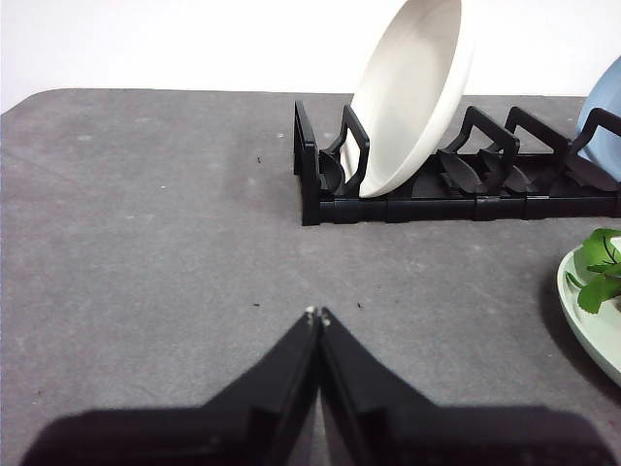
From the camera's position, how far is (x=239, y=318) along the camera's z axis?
297 millimetres

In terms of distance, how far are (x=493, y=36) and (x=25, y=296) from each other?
744 millimetres

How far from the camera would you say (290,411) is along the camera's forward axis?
0.09m

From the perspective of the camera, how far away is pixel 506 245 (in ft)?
1.27

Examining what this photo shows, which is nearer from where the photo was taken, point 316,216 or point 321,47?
point 316,216

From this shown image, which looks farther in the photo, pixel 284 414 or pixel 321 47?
pixel 321 47

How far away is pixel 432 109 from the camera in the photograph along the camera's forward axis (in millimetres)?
382

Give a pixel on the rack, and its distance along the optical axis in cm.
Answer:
(389, 209), 40.3 cm

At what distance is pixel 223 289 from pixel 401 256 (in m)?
0.15

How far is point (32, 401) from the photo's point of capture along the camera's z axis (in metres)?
0.24

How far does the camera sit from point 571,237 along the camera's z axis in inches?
15.86

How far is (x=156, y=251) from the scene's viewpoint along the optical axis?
35.3 centimetres

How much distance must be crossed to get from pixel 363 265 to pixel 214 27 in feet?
1.67

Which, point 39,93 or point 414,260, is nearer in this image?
point 414,260

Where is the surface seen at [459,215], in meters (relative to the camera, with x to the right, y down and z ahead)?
(0.134, -0.018, 0.418)

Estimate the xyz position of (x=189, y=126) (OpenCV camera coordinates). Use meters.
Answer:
(-0.170, -0.142, 0.587)

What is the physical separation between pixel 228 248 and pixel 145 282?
0.231 feet

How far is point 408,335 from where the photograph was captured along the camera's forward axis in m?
0.29
